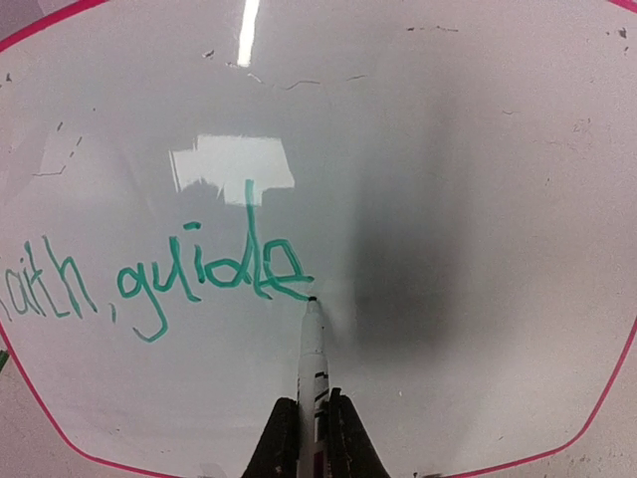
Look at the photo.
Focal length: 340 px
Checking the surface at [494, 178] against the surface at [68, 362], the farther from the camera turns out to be the surface at [68, 362].
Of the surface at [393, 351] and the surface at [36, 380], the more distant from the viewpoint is the surface at [36, 380].
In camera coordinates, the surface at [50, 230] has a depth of 13.4 centimeters.
